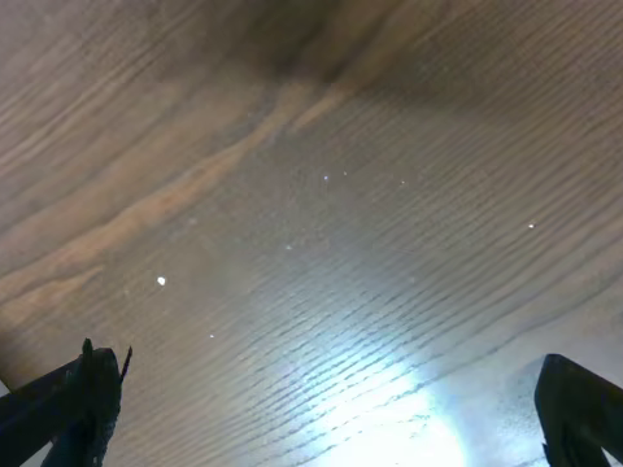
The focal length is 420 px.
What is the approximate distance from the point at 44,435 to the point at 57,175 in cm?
22.0

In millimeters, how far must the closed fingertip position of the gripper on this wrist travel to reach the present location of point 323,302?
148

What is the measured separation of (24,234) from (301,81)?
192 mm

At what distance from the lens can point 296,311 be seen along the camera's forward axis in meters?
0.246

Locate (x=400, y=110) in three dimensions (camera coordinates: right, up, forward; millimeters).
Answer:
(48, 66, 224)

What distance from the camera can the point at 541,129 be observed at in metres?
0.216

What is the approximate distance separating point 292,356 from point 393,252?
0.281ft

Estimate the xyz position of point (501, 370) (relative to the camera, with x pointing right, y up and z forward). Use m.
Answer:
(0.108, -0.078, 0.235)

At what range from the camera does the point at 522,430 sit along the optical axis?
0.780 ft

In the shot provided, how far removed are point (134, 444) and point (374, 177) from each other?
0.225 metres

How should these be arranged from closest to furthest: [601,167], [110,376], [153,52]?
[110,376] < [601,167] < [153,52]

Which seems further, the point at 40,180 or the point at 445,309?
the point at 40,180

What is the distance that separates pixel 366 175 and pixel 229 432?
0.581 feet

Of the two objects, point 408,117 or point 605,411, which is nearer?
point 605,411

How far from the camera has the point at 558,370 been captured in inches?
3.37

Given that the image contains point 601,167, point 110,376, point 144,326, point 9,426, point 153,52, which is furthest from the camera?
point 144,326

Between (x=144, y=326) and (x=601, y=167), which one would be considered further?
(x=144, y=326)

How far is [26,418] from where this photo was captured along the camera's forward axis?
0.070m

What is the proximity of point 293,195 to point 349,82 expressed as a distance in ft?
0.224

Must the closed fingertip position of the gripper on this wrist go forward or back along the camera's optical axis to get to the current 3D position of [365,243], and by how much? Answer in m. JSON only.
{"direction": "forward", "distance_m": 0.141}

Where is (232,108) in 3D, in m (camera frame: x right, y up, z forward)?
(-0.043, 0.070, 0.235)

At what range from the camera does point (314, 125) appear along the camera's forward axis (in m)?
0.231

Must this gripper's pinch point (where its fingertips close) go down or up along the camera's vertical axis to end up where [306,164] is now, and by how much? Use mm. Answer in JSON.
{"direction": "up", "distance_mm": 73}

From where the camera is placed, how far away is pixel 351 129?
0.229 meters

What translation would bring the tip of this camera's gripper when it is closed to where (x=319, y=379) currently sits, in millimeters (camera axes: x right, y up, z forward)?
(2, -52, 154)

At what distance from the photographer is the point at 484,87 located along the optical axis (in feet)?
0.711

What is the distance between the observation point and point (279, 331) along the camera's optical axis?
0.249 meters
